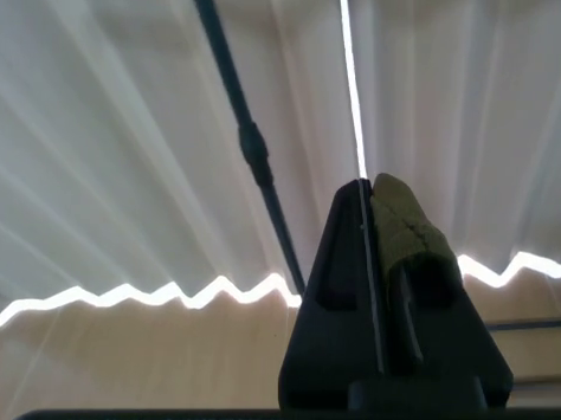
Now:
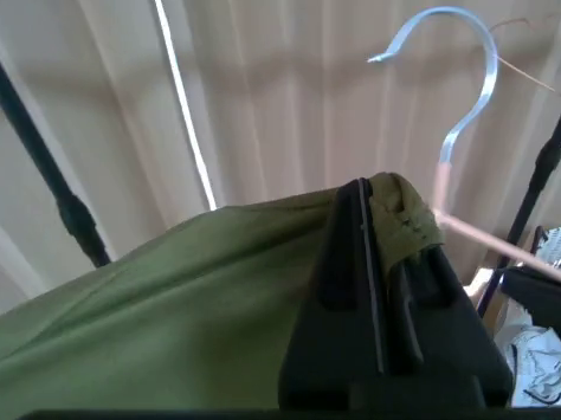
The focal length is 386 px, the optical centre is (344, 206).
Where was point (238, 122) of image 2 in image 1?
[399, 56]
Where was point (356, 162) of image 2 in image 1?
[525, 107]
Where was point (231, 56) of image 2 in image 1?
out of view
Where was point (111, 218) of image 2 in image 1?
hidden
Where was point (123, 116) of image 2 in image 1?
[283, 50]
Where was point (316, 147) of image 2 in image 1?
[481, 87]
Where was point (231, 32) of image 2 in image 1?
out of view
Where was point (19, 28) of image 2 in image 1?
out of view
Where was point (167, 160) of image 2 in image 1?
[321, 98]
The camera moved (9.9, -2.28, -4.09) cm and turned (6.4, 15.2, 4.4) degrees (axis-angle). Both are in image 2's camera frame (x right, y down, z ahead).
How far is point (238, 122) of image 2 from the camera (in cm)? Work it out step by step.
Same point in image 1: (399, 56)
Lens distortion: small
Without the rotation = (399, 56) rotated by (-6.4, -15.2, -4.4) degrees = (286, 104)
Disparity in x = 286 - 238 = 48 px
Pixels from centre = 286 - 344 = -58 px
Depth = (focal length × move right - pixels from centre × move ahead) / disparity = (386 × 9.9 - (-58) × (-4.09)) / 48 = (3821.4 - 237.22) / 48 = 3584.18 / 48 = 74.7 cm
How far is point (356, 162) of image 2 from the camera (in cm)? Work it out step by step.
Same point in image 1: (525, 107)
Lens distortion: small
Without the rotation = (525, 107) rotated by (-6.4, -15.2, -4.4) degrees = (403, 149)
Disparity in x = 403 - 356 = 47 px
Pixels from centre = 403 - 344 = 59 px
Depth = (focal length × move right - pixels from centre × move ahead) / disparity = (386 × 9.9 - 59 × (-4.09)) / 47 = (3821.4 - (-241.31)) / 47 = 4062.71 / 47 = 86.4 cm
